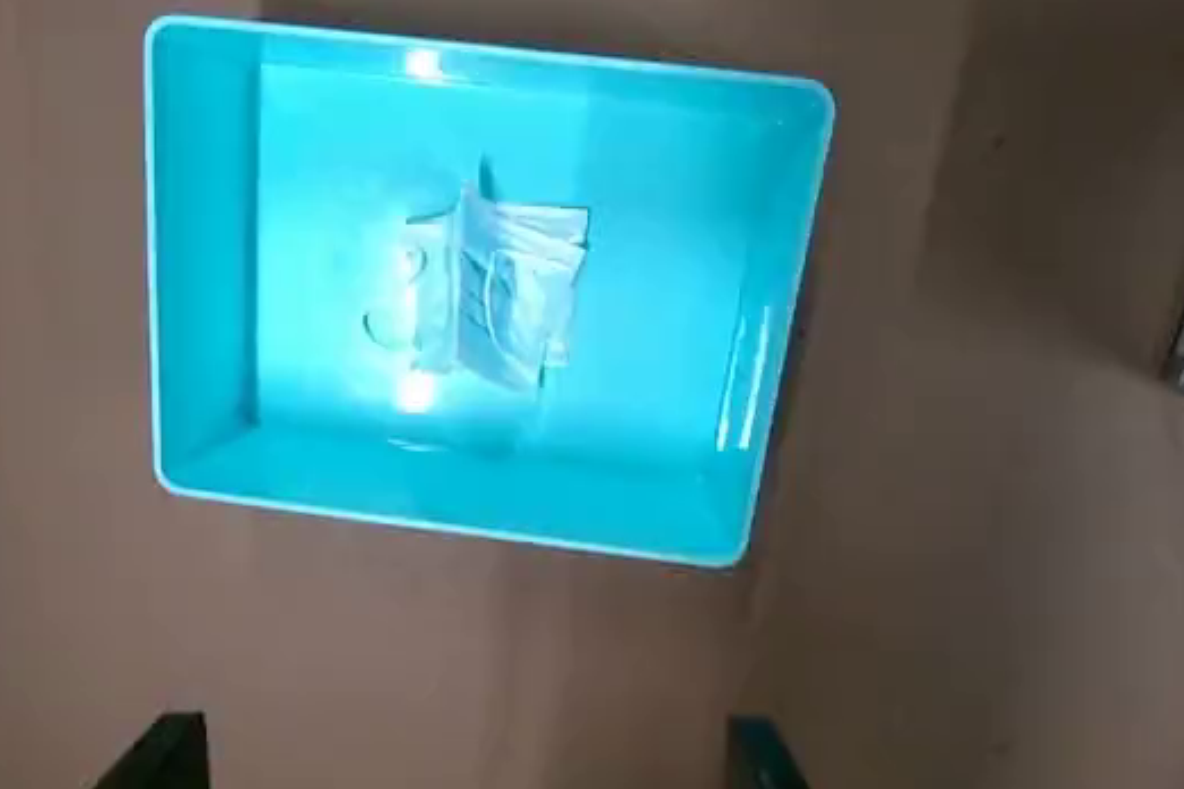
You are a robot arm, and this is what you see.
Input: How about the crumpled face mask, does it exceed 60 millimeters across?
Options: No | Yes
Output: Yes
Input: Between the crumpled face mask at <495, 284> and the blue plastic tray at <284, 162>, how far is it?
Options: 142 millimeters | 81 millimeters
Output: 142 millimeters
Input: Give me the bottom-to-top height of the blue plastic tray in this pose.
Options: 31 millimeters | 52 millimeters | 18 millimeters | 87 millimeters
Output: 87 millimeters
